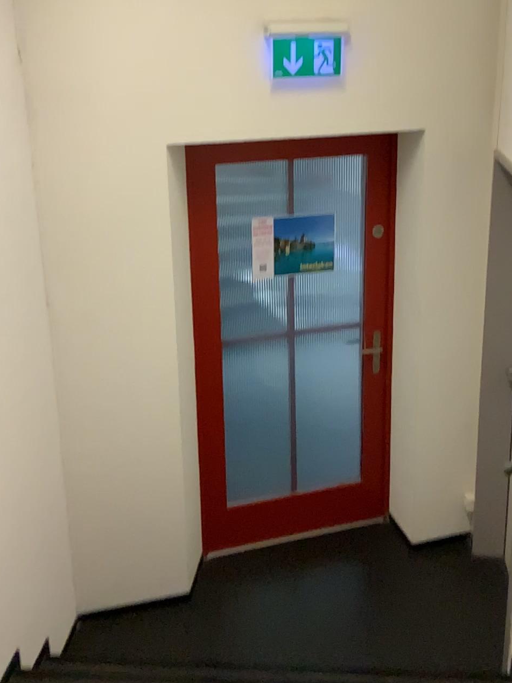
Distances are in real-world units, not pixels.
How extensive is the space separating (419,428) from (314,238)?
1.04 m

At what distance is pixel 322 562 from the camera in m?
4.34

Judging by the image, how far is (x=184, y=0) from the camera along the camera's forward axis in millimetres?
3198

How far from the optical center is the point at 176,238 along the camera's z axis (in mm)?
3772

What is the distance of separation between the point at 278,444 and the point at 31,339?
5.08 feet

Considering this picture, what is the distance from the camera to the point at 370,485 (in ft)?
14.9

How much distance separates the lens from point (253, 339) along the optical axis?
424 centimetres

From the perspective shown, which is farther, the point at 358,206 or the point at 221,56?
the point at 358,206

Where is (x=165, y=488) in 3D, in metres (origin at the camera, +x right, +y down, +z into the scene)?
(-0.41, 0.66, 3.94)

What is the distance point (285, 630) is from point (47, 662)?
102cm

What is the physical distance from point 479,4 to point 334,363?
1.85 m

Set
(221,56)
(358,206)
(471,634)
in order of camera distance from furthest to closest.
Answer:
(358,206)
(471,634)
(221,56)

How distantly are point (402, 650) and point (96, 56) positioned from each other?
8.80ft

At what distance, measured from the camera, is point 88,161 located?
330 centimetres

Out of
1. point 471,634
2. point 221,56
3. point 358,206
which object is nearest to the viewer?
point 221,56

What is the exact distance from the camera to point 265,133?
11.3 feet

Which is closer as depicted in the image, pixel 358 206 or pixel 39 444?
pixel 39 444

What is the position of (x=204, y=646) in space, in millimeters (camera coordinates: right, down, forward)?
(-210, 1270, 3704)

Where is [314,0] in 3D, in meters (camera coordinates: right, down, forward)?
(0.23, -1.37, 3.33)

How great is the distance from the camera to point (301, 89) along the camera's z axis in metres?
3.44

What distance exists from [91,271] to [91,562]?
1.30 metres

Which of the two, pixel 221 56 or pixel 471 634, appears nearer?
pixel 221 56

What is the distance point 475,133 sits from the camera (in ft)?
12.3
